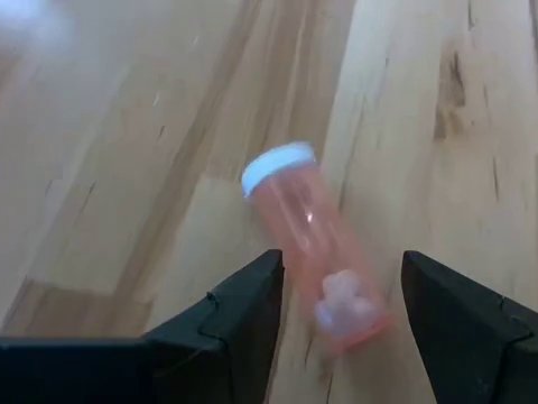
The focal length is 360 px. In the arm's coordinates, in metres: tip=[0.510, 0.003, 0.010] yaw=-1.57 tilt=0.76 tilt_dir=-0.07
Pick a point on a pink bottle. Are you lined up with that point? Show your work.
Pink bottle: pixel (313, 258)
Going straight down, the gripper lands at: (342, 280)
Error right in the picture ≈ -0.011 m
Error up in the picture ≈ 0.007 m
Picture right, in the arm's axes = (cos(yaw), sin(yaw)) = (cos(-1.57), sin(-1.57)) = (0.001, -1.000)
Picture up, in the arm's axes = (-sin(yaw), cos(yaw)) = (1.000, 0.001)
Move = error right × picture right + error up × picture up = -0.011 × (0.001, -1.000) + 0.007 × (1.000, 0.001) = (0.007, 0.011) m
New position = tip + move = (0.510, 0.003) + (0.007, 0.011) = (0.517, 0.014) m
Length of the move = √(0.007² + 0.011²) = 0.013 m
Lined up (within 0.02 m)? 0.013 < 0.02, so yes
